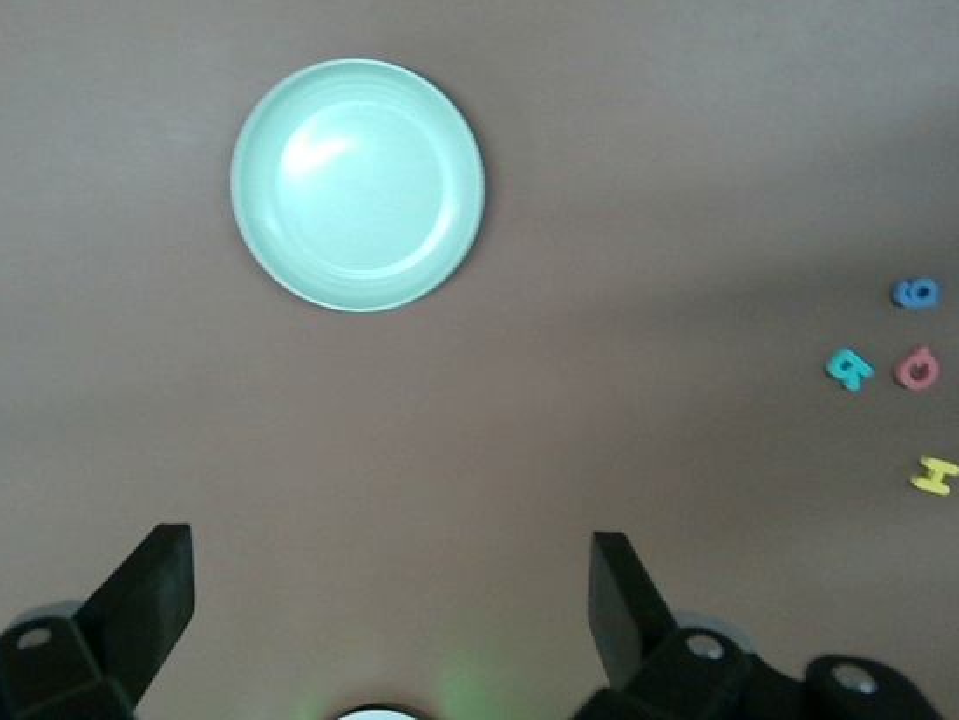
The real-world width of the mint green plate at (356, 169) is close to 20.2 cm.
